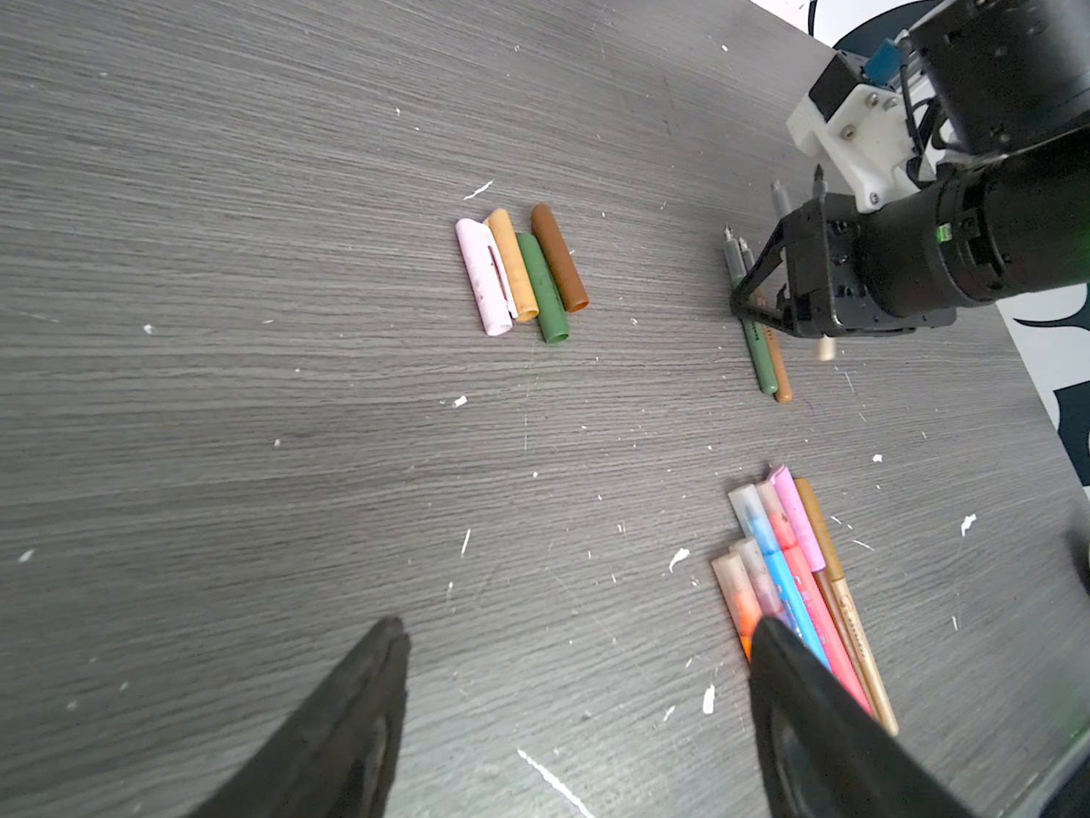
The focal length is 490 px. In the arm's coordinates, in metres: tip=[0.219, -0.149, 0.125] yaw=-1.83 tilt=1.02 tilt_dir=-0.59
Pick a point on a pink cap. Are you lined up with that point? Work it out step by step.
Pink cap: at (783, 484)
Going straight down, the gripper lands at: (423, 644)
Error right in the image ≈ 0.200 m
Error up in the image ≈ 0.077 m
Image right, in the arm's axes = (cos(yaw), sin(yaw)) = (cos(-1.83), sin(-1.83)) = (-0.256, -0.967)
Image up, in the arm's axes = (-sin(yaw), cos(yaw)) = (0.967, -0.256)
Move = error right · image right + error up · image up = 0.200 · (-0.256, -0.967) + 0.077 · (0.967, -0.256) = (0.023, -0.213) m
Goal = tip + move = (0.219, -0.149) + (0.023, -0.213) = (0.242, -0.362) m
Distance to move = √(0.023² + (-0.213)²) = 0.214 m
Lined up (within 0.02 m)? 0.214 ≥ 0.02, so no
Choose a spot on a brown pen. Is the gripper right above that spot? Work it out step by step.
Brown pen: at (831, 578)
Going straight down, the gripper lands at: (423, 644)
Error right in the image ≈ 0.229 m
Error up in the image ≈ 0.029 m
Image right, in the arm's axes = (cos(yaw), sin(yaw)) = (cos(-1.83), sin(-1.83)) = (-0.256, -0.967)
Image up, in the arm's axes = (-sin(yaw), cos(yaw)) = (0.967, -0.256)
Move = error right · image right + error up · image up = 0.229 · (-0.256, -0.967) + 0.029 · (0.967, -0.256) = (-0.031, -0.229) m
Goal = tip + move = (0.219, -0.149) + (-0.031, -0.229) = (0.188, -0.378) m
Distance to move = √((-0.031)² + (-0.229)²) = 0.231 m
Lined up (within 0.02 m)? 0.231 ≥ 0.02, so no
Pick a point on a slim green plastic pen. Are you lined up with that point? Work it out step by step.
Slim green plastic pen: at (754, 328)
Going straight down, the gripper lands at: (423, 644)
Error right in the image ≈ 0.202 m
Error up in the image ≈ 0.181 m
Image right, in the arm's axes = (cos(yaw), sin(yaw)) = (cos(-1.83), sin(-1.83)) = (-0.256, -0.967)
Image up, in the arm's axes = (-sin(yaw), cos(yaw)) = (0.967, -0.256)
Move = error right · image right + error up · image up = 0.202 · (-0.256, -0.967) + 0.181 · (0.967, -0.256) = (0.123, -0.242) m
Goal = tip + move = (0.219, -0.149) + (0.123, -0.242) = (0.342, -0.391) m
Distance to move = √(0.123² + (-0.242)²) = 0.271 m
Lined up (within 0.02 m)? 0.271 ≥ 0.02, so no
